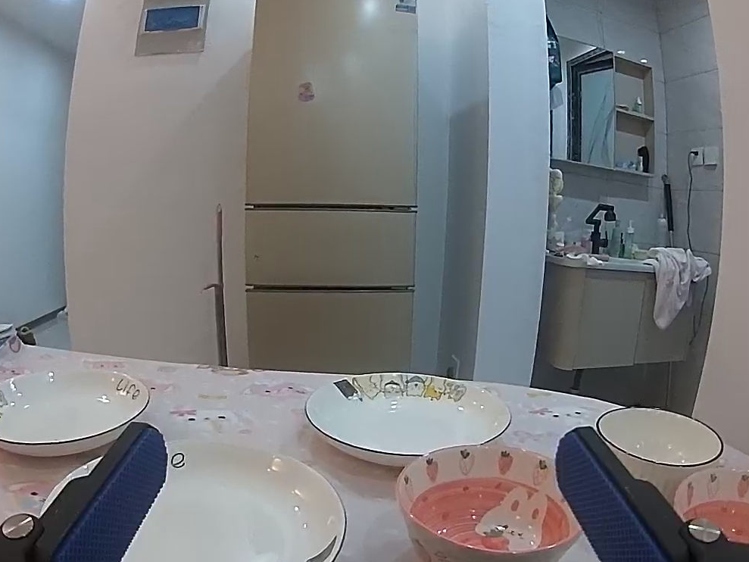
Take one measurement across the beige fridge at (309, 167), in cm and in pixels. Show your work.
True size ≈ 50.8 cm
Edges: (247, 167), (416, 169)
Size in the image = √((416 - 247)² + (169 - 167)²) = 169 px
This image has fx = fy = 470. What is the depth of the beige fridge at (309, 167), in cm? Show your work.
Distance from the camera = focal length × true size / size in the image = 470 × 50.8 / 169 = 141.3 cm
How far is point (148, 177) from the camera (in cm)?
175.8
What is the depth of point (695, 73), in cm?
165.6
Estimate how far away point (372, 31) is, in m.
1.286
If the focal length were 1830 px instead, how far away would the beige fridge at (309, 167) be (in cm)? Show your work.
Distance from the camera = focal length × true size / size in the image = 1830 × 50.8 / 169 = 550.1 cm
